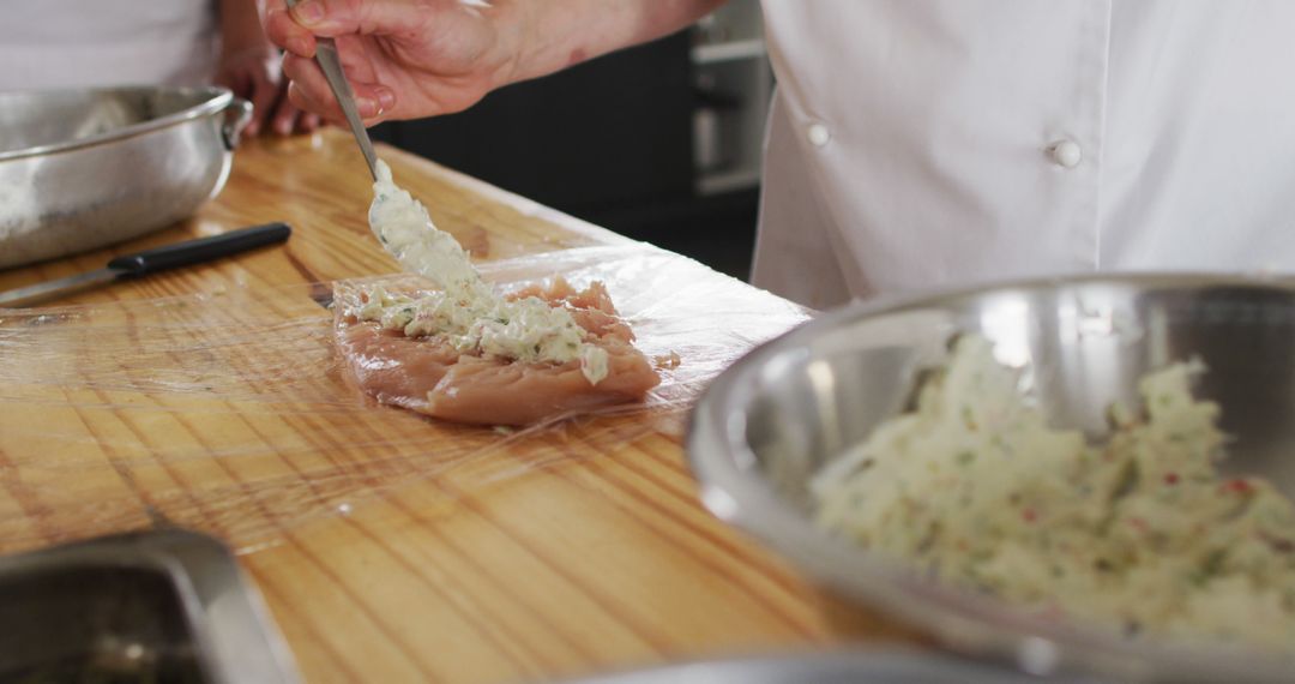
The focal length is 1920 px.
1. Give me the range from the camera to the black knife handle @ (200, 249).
113.6 cm
